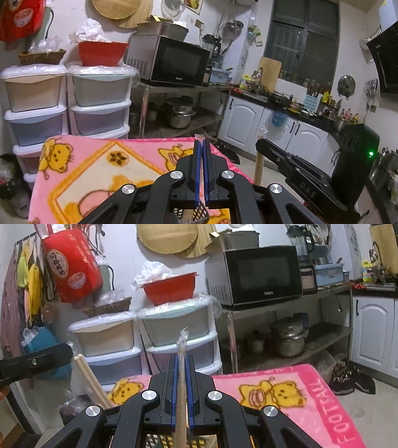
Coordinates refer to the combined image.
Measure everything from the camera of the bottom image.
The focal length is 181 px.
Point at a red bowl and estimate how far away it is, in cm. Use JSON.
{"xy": [171, 287], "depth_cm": 79.6}
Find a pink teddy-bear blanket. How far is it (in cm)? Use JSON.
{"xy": [315, 404], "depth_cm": 34.8}
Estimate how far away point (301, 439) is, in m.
0.046
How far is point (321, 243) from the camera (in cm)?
109.6
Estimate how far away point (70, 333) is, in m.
0.762
